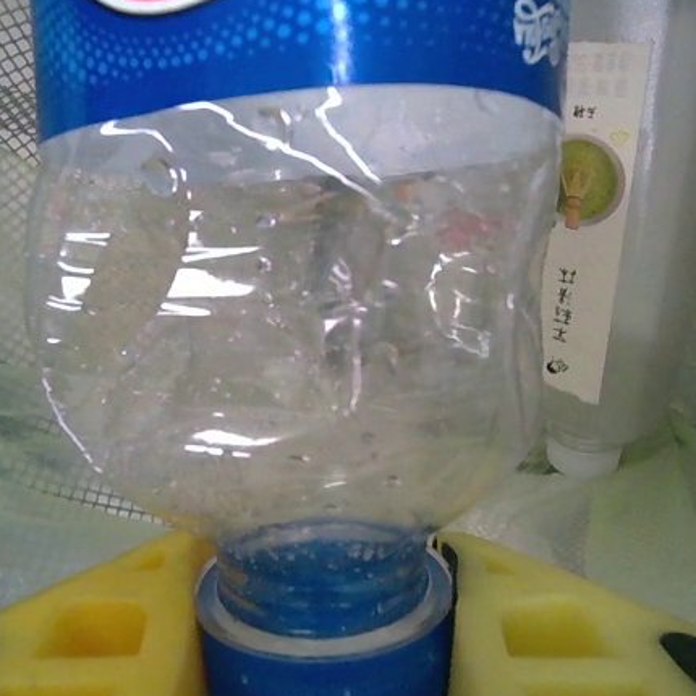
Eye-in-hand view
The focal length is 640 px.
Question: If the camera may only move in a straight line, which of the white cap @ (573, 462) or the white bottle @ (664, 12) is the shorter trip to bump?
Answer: the white bottle

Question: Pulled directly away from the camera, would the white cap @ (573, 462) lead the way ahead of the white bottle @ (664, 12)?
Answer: yes

